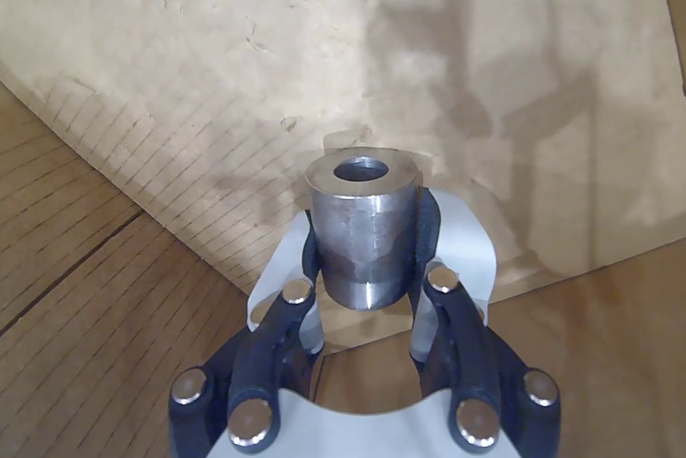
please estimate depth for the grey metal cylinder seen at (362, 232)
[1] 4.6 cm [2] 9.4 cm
2

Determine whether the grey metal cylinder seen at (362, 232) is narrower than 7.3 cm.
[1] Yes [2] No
1

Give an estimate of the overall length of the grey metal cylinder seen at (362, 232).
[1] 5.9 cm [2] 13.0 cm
1

